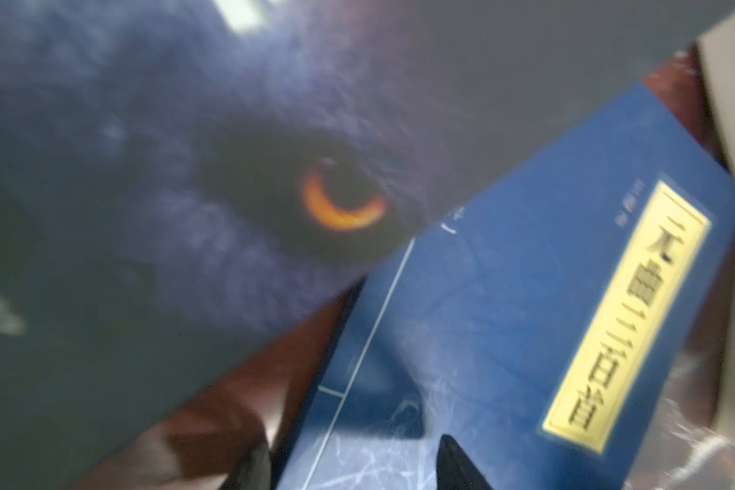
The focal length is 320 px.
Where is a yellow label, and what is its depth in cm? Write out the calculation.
Location: (671, 229)
Endpoints: (570, 441), (685, 200)
Size in pixels = √((685 - 570)² + (441 - 200)²) = 267 px
True size ≈ 9.1 cm
Distance from the camera = focal length × true size / size in pixels = 320 × 9.1 / 267 = 10.9 cm
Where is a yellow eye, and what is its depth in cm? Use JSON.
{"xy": [340, 219], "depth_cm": 6.9}
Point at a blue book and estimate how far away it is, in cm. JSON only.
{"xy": [512, 338], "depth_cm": 10.3}
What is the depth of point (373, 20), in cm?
6.4
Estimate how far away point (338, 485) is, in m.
0.094
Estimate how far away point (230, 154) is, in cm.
6.1
